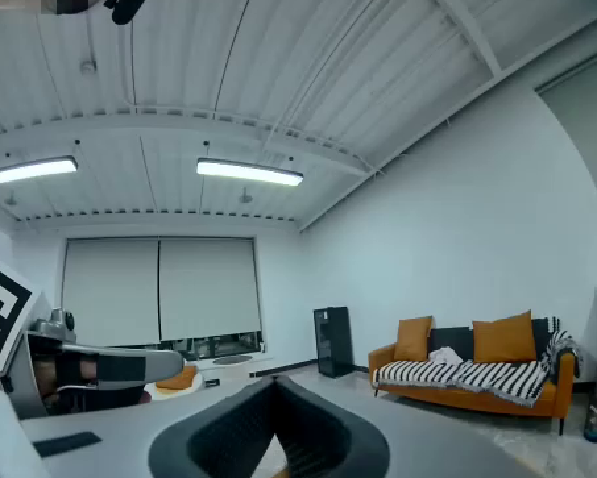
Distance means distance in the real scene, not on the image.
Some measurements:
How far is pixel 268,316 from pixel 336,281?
135.0 cm
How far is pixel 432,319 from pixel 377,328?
80.8 cm
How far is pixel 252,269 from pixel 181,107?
281.5 cm
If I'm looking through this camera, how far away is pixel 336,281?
328.4 cm
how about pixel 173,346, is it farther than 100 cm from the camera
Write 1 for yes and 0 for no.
1
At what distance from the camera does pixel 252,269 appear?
368.4 cm
